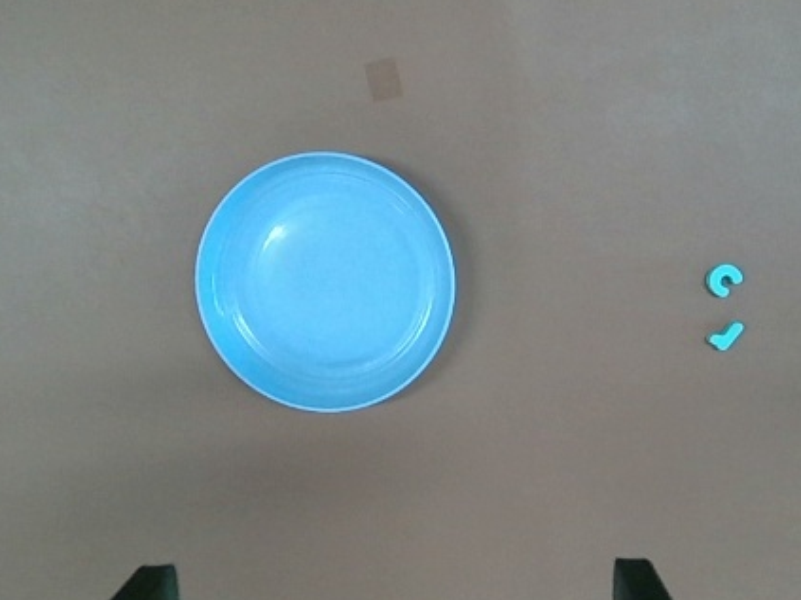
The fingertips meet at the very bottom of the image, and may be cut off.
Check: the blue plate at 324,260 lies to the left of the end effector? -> yes
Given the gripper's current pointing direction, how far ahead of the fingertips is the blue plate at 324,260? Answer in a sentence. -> The axial distance from the jaws to the blue plate at 324,260 is 415 mm.
